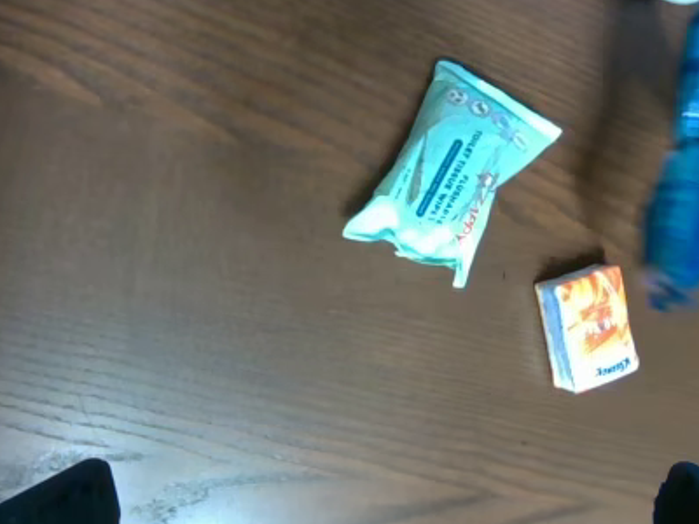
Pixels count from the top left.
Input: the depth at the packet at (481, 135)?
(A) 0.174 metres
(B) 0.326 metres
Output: (B) 0.326 metres
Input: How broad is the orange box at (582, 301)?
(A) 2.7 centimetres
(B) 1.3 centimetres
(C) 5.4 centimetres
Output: (C) 5.4 centimetres
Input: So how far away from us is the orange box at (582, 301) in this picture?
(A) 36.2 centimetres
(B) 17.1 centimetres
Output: (A) 36.2 centimetres
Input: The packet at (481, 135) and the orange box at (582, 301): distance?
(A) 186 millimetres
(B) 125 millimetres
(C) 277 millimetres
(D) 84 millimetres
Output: (B) 125 millimetres
